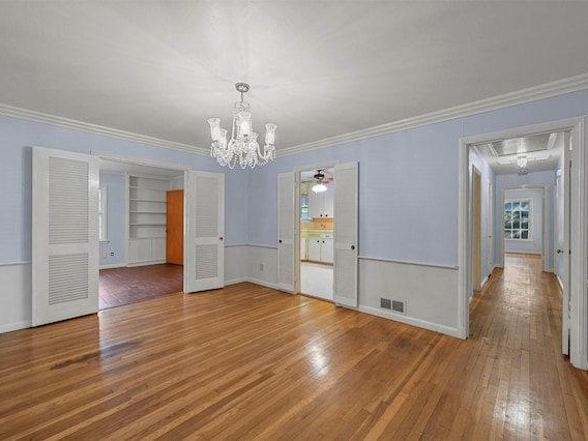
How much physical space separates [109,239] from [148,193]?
5.37 feet

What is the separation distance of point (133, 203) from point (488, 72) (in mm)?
8028

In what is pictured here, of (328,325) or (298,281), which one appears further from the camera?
(298,281)

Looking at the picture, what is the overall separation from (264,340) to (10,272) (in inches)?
118

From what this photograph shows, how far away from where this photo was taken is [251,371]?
2.31 metres

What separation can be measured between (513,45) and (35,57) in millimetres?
3565

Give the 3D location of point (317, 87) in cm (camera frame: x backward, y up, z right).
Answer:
(-259, 125, 21)

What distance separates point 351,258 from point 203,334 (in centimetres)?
220

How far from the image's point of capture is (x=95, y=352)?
2.56 m

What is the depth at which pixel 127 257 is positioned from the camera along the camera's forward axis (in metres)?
7.16

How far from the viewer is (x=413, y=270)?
344 centimetres

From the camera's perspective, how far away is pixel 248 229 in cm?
562

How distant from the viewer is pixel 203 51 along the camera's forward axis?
2.00 metres

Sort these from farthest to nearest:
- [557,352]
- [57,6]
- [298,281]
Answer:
[298,281] > [557,352] > [57,6]

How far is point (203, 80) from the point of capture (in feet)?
7.94

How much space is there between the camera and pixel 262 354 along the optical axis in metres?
2.59

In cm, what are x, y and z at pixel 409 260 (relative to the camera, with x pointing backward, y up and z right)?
(-348, -50, 144)

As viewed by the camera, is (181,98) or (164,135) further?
(164,135)

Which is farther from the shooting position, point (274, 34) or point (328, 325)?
point (328, 325)

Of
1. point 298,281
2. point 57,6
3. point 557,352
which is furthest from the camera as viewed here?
point 298,281

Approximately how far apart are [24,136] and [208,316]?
3.08 metres

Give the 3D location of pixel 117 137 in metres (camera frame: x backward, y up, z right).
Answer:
(-3.87, 1.20, -2.54)

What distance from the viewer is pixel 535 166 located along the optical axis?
6.51 m
